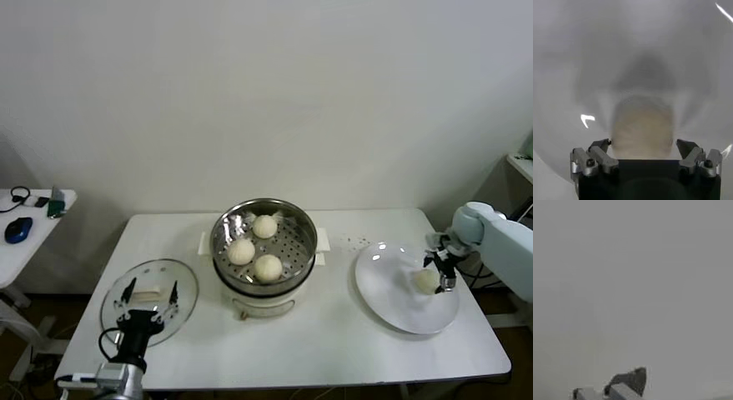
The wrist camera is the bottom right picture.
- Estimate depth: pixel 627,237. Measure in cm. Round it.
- 66 centimeters.
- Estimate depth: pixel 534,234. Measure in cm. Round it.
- 70 centimeters.
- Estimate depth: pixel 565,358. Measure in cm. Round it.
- 74 centimeters.
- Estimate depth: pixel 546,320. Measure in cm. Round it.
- 73 centimeters.
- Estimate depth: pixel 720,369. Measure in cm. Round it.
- 67 centimeters.
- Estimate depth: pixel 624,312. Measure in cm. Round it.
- 69 centimeters.
